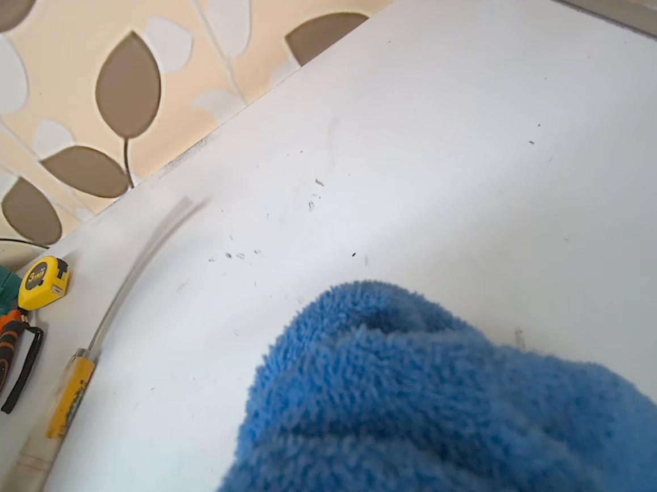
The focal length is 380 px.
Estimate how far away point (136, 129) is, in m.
0.487
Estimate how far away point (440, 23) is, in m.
0.371
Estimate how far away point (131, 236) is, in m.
0.443
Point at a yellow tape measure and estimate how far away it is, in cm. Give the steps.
Position in the image: (44, 284)
Edge pixels: (38, 307), (51, 256)
Span in the image = √((51 - 38)² + (307 - 256)²) = 53 px
Physical span ≈ 5.8 cm
Depth = focal length × physical span / span in the image = 380 × 5.8 / 53 = 41.6 cm
